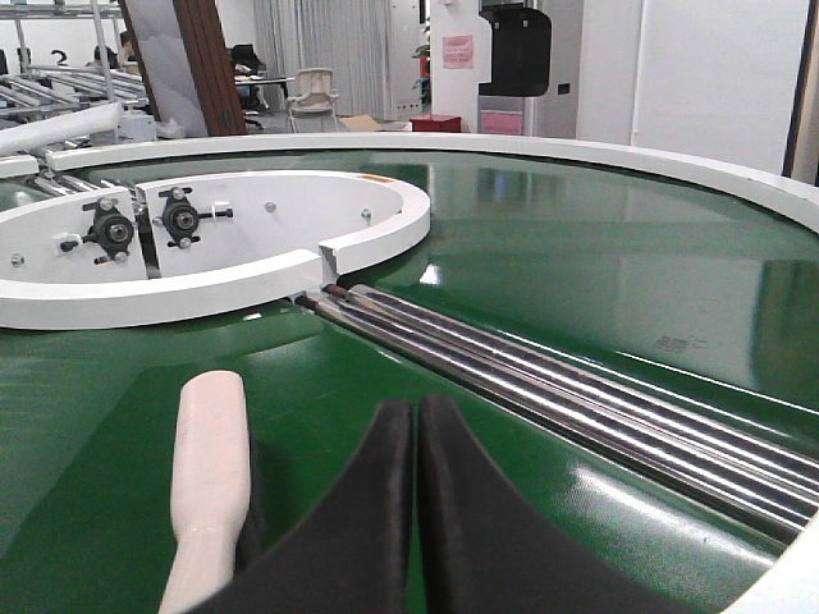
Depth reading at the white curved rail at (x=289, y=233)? I'd estimate 1.154 m.
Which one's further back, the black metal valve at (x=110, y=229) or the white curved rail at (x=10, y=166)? I'd go with the white curved rail.
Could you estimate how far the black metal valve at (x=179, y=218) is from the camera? Looks like 1.093 m.
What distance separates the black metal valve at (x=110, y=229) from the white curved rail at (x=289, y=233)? My estimate is 0.293 m.
